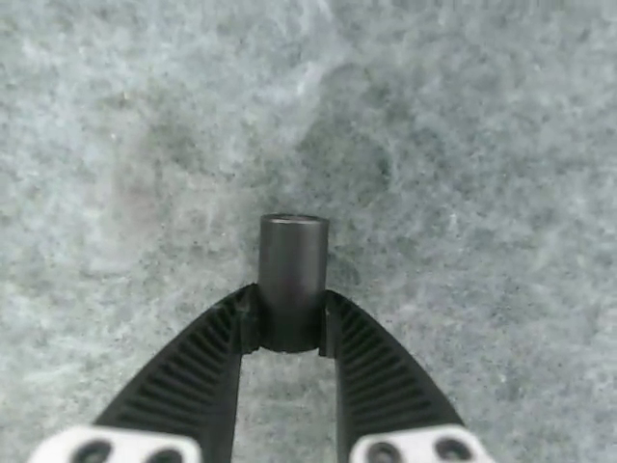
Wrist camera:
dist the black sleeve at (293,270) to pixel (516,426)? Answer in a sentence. The black sleeve at (293,270) and pixel (516,426) sit about 0.093 m from each other.
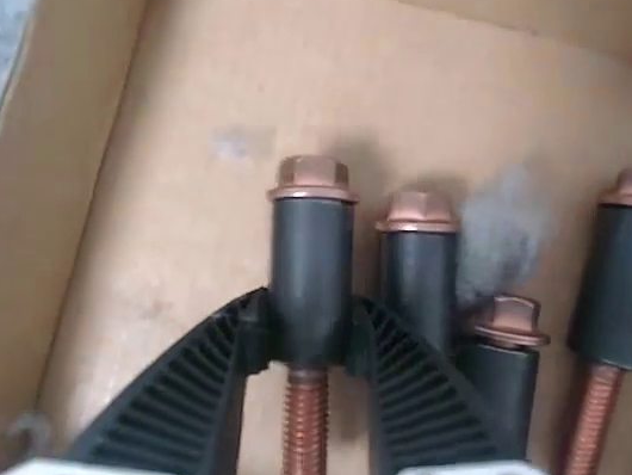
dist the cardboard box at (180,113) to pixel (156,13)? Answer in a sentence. The cardboard box at (180,113) and pixel (156,13) sit about 0.027 m from each other.
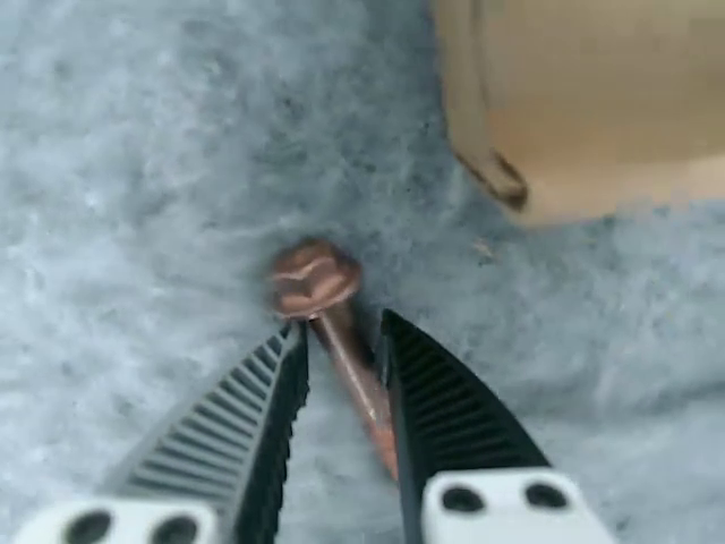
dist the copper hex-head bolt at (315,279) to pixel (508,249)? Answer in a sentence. The copper hex-head bolt at (315,279) and pixel (508,249) sit about 0.047 m from each other.
